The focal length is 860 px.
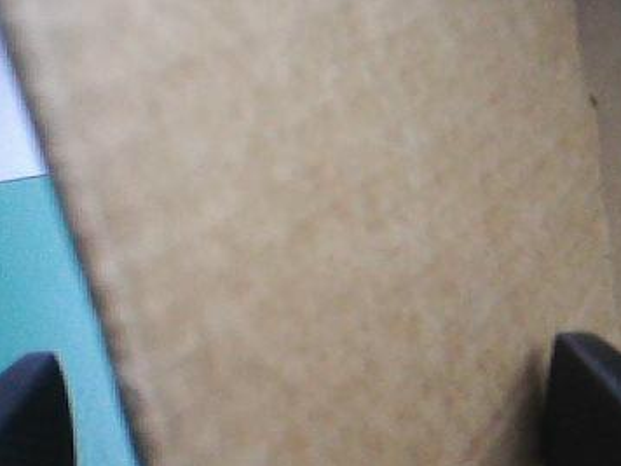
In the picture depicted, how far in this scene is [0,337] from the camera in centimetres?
52.8

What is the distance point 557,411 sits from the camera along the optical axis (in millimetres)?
116

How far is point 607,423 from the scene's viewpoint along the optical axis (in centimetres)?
10.0

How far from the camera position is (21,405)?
10.1cm

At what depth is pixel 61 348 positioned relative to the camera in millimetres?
526

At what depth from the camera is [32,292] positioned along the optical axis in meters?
0.549
